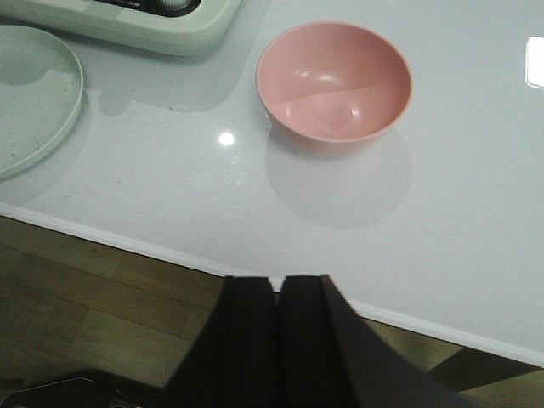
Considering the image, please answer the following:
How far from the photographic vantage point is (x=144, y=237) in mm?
353

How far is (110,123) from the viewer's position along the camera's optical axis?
40.5 cm

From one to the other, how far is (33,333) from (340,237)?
3.342 ft

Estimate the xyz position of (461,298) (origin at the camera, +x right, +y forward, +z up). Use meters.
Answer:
(0.153, 0.335, -0.083)

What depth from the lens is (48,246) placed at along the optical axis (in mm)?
1171

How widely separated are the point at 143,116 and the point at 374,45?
23.0cm

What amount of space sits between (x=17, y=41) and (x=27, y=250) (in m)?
0.89

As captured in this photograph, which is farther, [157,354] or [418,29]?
[157,354]

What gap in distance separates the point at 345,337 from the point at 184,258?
0.28 meters

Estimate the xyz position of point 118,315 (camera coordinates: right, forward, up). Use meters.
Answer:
(-0.391, 1.092, -0.315)

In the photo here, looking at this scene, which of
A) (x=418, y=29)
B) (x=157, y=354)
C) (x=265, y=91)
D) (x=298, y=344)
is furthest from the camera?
(x=157, y=354)

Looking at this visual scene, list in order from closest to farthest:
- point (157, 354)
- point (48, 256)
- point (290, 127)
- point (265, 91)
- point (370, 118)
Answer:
point (290, 127) < point (265, 91) < point (370, 118) < point (157, 354) < point (48, 256)

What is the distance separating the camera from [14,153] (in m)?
0.38

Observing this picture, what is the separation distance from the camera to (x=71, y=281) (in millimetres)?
1130

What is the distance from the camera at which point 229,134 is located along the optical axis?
405 mm

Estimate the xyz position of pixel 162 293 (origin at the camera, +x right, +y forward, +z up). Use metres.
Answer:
(-0.284, 1.120, -0.265)

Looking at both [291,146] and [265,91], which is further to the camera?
[291,146]

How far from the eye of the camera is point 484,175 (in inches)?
15.30

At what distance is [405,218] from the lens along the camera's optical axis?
0.37 metres

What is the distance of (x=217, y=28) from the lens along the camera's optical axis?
401mm

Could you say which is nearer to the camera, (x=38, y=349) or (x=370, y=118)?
(x=370, y=118)

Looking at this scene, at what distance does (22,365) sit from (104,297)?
0.24 meters

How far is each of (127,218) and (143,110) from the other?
117 mm
